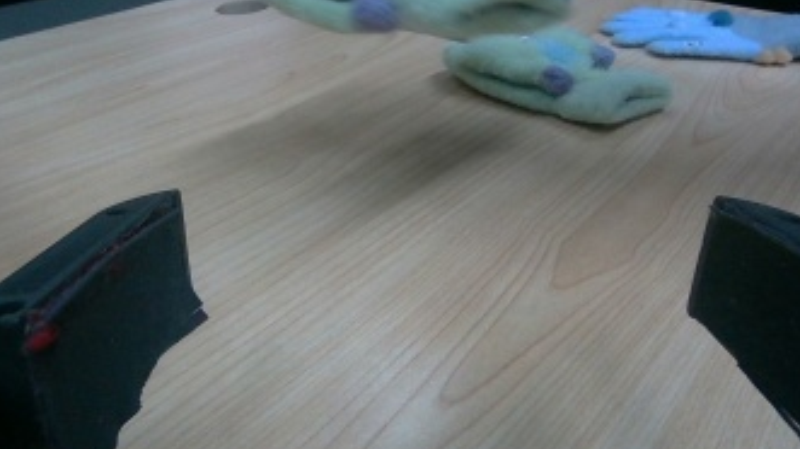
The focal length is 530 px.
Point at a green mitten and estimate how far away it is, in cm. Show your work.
Pixel: (542, 71)
Endpoints: (452, 43), (667, 100)
Span in pixels = √((667 − 452)² + (100 − 43)²) = 222 px
Actual span ≈ 11.9 cm
Distance from the camera = focal length × actual span ÷ span in pixels = 530 × 11.9 ÷ 222 = 28.4 cm
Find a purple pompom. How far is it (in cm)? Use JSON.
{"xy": [375, 18], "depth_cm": 17.6}
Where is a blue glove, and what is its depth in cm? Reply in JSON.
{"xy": [774, 39], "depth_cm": 32.0}
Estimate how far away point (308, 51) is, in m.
0.37
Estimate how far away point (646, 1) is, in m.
0.44
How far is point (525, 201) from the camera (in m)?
0.22
